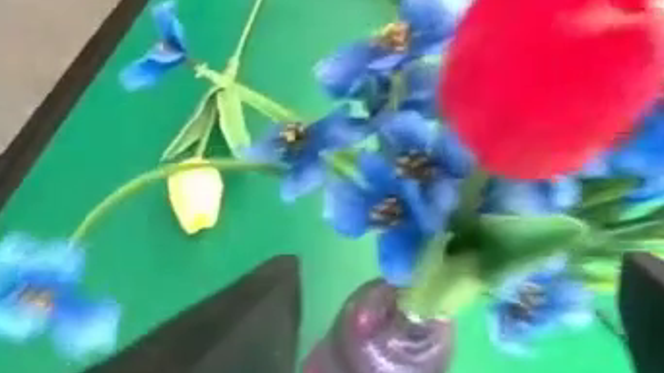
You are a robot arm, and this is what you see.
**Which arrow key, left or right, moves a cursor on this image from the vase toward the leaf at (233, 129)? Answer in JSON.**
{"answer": "left"}

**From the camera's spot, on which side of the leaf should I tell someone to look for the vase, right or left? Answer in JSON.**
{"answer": "right"}

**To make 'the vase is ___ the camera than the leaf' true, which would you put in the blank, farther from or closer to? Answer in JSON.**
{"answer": "closer to"}

